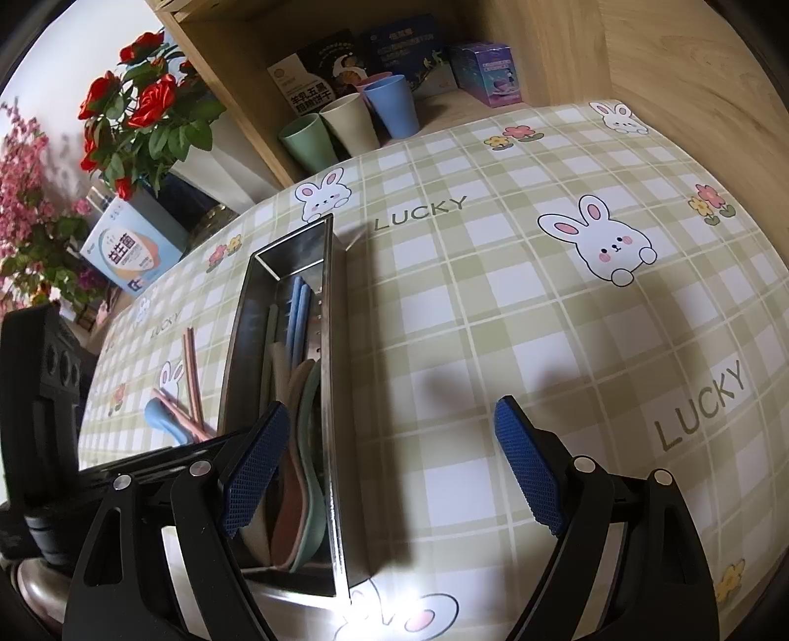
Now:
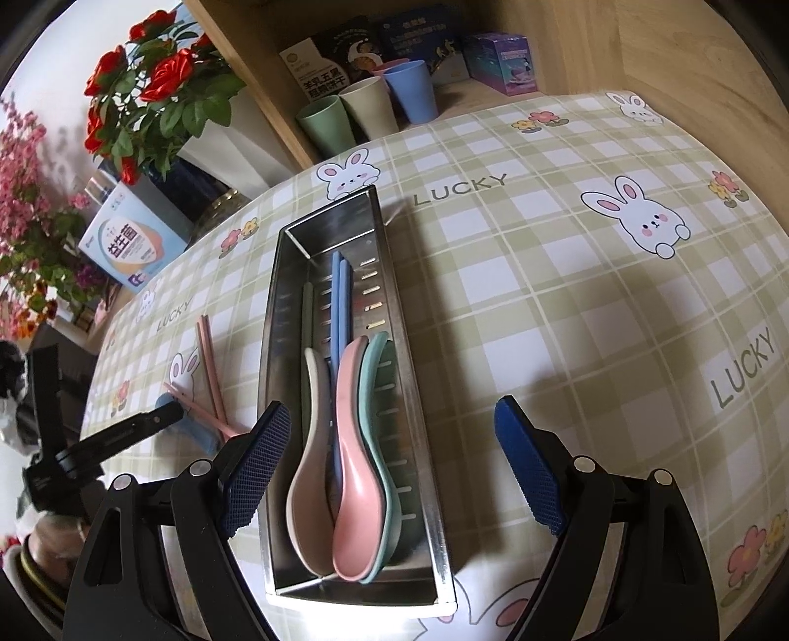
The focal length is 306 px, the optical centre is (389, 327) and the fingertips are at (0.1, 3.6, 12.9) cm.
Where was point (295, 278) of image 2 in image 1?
[265, 299]
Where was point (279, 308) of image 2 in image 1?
[248, 328]
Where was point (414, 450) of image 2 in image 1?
[326, 465]
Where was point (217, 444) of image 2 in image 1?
[194, 448]
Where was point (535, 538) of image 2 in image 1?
[439, 555]
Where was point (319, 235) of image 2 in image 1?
[287, 259]
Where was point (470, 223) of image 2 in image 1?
[421, 250]
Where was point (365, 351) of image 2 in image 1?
[308, 374]
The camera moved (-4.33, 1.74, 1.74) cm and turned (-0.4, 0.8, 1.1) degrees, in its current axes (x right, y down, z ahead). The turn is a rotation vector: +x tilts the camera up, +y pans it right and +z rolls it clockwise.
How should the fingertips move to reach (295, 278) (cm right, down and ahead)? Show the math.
Match in image 1: (265, 299)
Lens distortion: too large to triangulate
Depth by eye: about 24.8 cm
Right of the camera: about -7.9 cm
Down from the camera: about -4.2 cm
Offset = (right, down, depth) - fingertips = (-7.9, -4.2, 24.8) - (0.1, 3.6, 12.9) = (-8.0, -7.8, 11.9) cm
Is that point where the fingertips would close? no
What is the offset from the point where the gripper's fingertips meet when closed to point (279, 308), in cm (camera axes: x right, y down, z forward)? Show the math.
Match in image 1: (248, 328)
Lens distortion: too large to triangulate
Depth by eye: about 21.1 cm
Right of the camera: about -7.9 cm
Down from the camera: about -1.4 cm
Offset = (right, down, depth) - fingertips = (-7.9, -1.4, 21.1) - (0.1, 3.6, 12.9) = (-8.0, -5.0, 8.2) cm
Is that point where the fingertips would close? no
